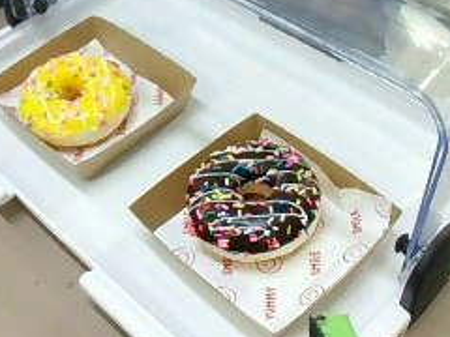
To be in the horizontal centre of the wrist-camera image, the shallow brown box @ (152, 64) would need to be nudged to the right.
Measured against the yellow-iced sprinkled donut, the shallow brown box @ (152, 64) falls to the right in the image.
